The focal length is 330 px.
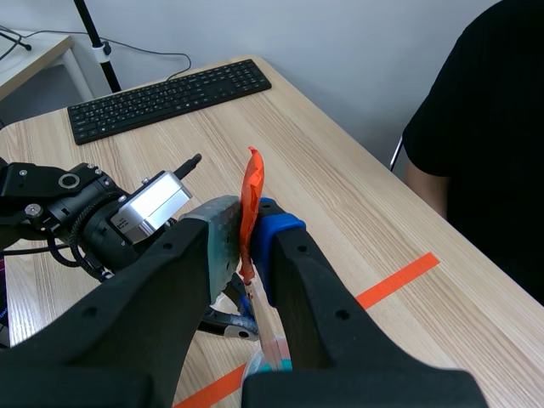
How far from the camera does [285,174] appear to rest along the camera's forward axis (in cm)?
58.5

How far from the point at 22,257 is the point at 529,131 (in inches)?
28.93

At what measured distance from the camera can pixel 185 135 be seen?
0.65m

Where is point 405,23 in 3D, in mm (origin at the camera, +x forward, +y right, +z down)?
(736, 286, -402)

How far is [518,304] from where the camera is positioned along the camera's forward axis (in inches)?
16.88

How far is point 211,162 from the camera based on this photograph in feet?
1.99

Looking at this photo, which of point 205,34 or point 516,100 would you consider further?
point 205,34

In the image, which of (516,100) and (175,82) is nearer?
(516,100)

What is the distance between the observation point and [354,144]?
2.071ft

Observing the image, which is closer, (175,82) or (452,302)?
(452,302)

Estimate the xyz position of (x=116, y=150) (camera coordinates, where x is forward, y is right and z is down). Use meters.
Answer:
(0.626, -0.305, -0.098)

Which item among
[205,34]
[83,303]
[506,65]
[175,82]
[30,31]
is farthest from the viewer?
[30,31]

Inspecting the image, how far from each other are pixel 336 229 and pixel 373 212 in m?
0.07

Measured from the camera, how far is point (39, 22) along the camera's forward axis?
89.3 cm

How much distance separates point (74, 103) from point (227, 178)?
786 millimetres

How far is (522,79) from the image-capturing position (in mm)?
421

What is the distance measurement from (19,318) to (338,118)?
2.698ft

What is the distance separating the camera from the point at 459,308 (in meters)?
0.43

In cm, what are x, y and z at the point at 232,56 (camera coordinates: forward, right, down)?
(86.4, -11.7, -38.2)

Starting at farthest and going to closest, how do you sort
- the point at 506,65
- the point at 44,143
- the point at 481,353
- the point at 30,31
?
the point at 30,31 → the point at 44,143 → the point at 506,65 → the point at 481,353

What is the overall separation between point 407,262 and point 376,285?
0.200ft

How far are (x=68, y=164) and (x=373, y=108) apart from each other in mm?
733

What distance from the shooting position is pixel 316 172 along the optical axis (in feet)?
1.92
